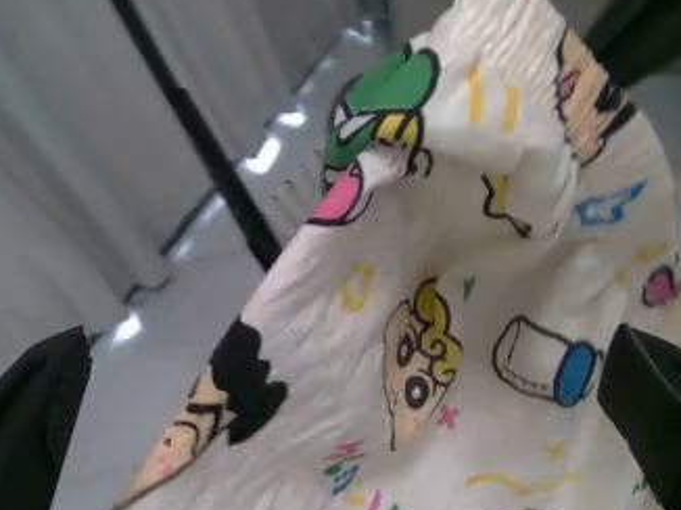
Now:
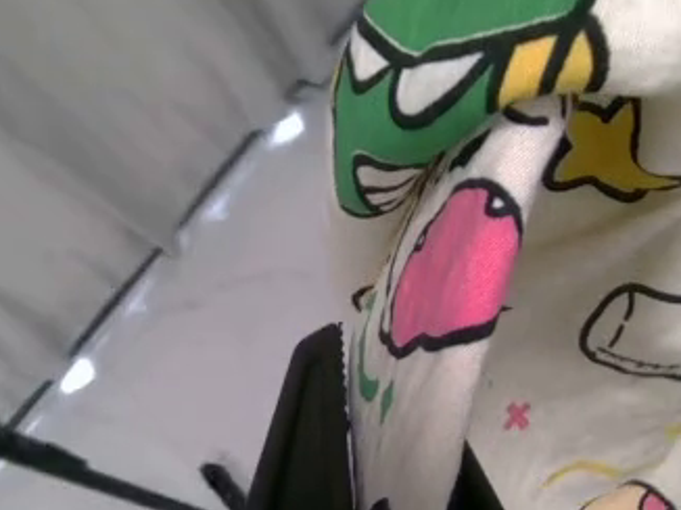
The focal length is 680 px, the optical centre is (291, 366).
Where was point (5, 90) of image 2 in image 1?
out of view
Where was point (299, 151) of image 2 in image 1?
[141, 347]
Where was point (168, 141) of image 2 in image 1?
[10, 346]
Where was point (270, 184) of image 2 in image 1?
[115, 380]
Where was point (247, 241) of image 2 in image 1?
[96, 436]
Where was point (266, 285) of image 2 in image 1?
[118, 478]
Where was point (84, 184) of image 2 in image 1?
out of view
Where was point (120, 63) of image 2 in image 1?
out of view
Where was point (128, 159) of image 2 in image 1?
out of view
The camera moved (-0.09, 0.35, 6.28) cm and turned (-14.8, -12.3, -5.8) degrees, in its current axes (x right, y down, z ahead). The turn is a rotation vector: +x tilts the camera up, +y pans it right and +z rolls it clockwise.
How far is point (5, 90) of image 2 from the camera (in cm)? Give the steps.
Match in image 1: out of view, so can't triangulate
Depth ≈ 127.4 cm
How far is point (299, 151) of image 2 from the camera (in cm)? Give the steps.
Match in image 1: (141, 347)
Lens distortion: small
Without the rotation = (141, 347) rotated by (14.8, 12.3, 5.8) degrees = (298, 160)
Shift in y = 160 - 151 = 9 px, too small to triangulate
Depth ≈ 158.8 cm
